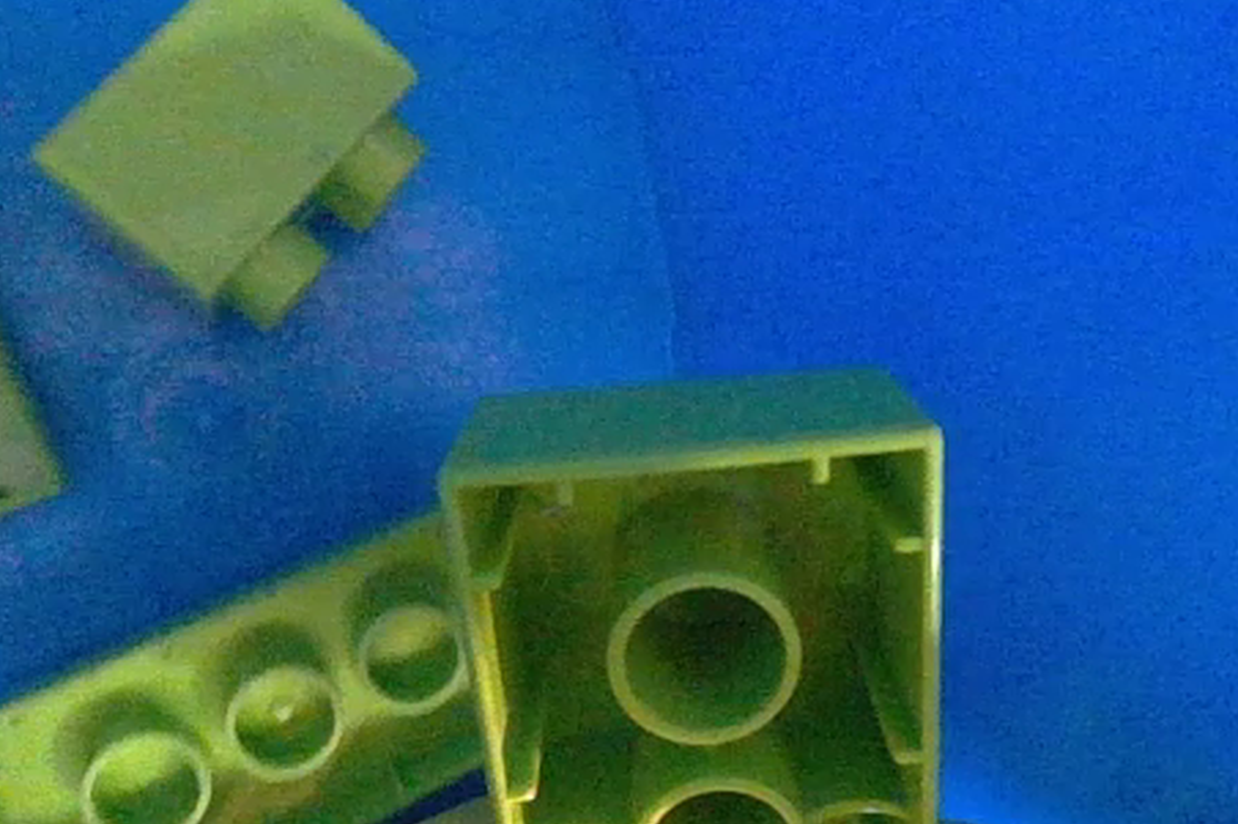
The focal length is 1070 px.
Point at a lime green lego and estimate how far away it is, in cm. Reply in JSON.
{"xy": [250, 116], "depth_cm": 10.1}
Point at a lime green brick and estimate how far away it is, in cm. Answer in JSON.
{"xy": [176, 773], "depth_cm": 12.0}
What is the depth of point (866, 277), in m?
0.112
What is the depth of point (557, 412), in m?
0.079
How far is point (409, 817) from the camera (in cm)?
13.4
